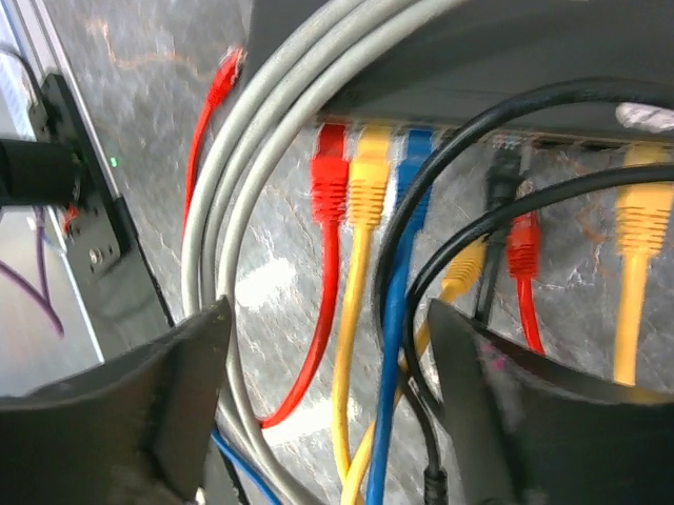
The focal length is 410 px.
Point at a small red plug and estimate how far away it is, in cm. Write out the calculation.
Position in the image: (329, 163)
Edge pixels: (311, 173), (348, 173)
Size in pixels = 348 - 311 = 37 px
Actual size ~ 1.2 cm
Depth = focal length * actual size / size in pixels = 410 * 1.2 / 37 = 13.3 cm
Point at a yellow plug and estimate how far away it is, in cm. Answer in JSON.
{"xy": [642, 204], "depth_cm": 12.4}
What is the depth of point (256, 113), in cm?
12.6
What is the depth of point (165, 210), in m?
0.335
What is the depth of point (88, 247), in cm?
38.7
